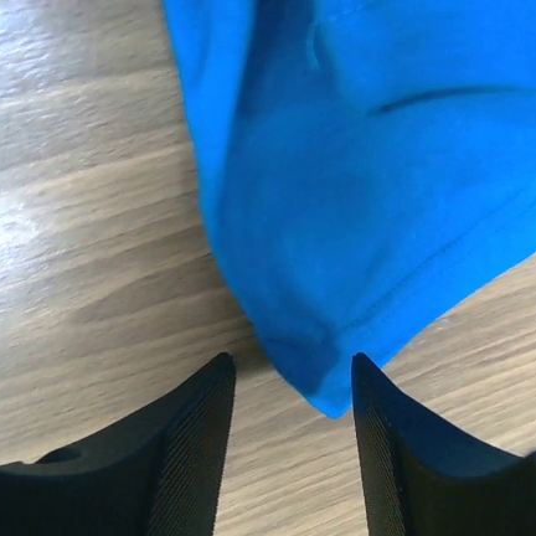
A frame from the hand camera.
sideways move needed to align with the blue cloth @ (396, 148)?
right 1 in
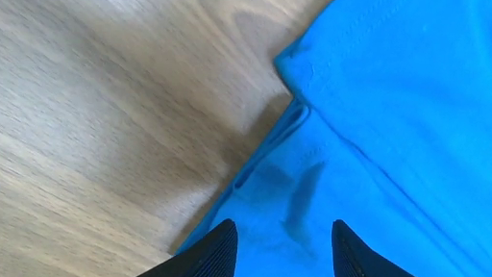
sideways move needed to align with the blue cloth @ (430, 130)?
right 3 in
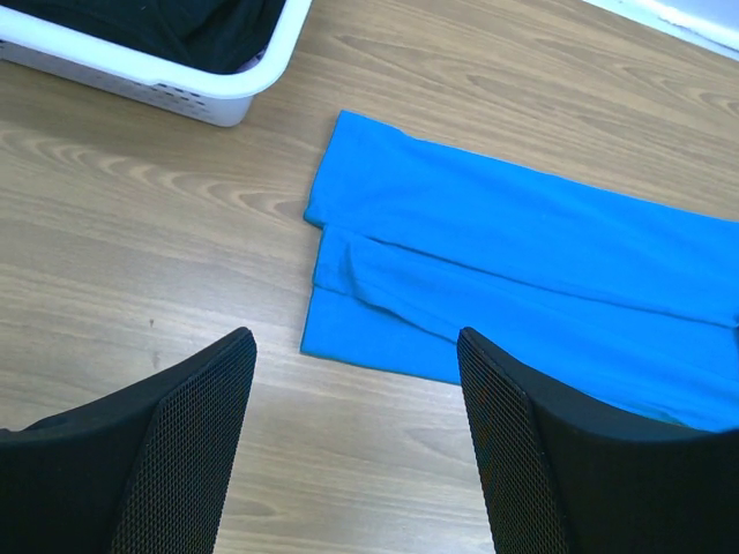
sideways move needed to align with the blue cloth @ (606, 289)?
right 8 in
